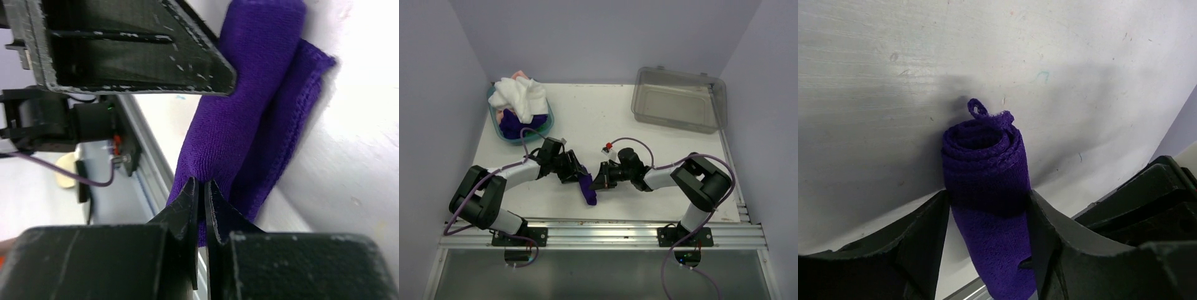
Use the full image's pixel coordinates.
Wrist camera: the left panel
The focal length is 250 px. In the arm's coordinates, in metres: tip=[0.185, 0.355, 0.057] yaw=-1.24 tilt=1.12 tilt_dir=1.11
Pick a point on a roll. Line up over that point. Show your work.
Roll: pixel (243, 106)
Going straight down, the gripper lands at: (235, 176)
Gap right in the picture ≈ 0.022 m
Gap up in the picture ≈ 0.045 m
Picture right, in the arm's axes = (cos(yaw), sin(yaw)) = (cos(-1.24), sin(-1.24)) = (0.325, -0.946)
Picture up, in the arm's axes = (-sin(yaw), cos(yaw)) = (0.946, 0.325)
Move = gap right · picture right + gap up · picture up = 0.022 · (0.325, -0.946) + 0.045 · (0.946, 0.325) = (0.050, -0.006) m
Target = tip + move = (0.185, 0.355) + (0.050, -0.006) = (0.235, 0.349) m
Distance to move = √(0.050² + (-0.006)²) = 0.050 m
Lined up to begin with (within 0.02 m)? 0.050 ≥ 0.02, so no
